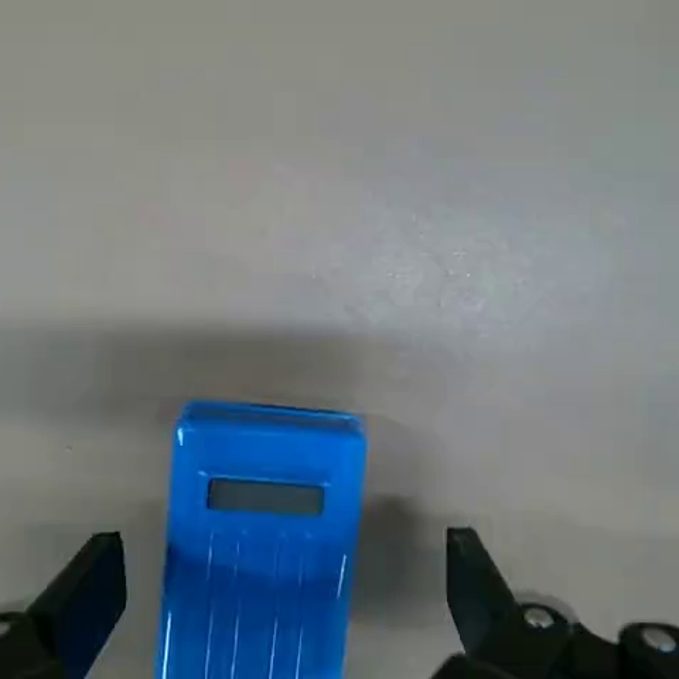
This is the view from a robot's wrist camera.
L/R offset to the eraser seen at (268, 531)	0.2 inches left.
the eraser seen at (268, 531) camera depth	5.7 inches.
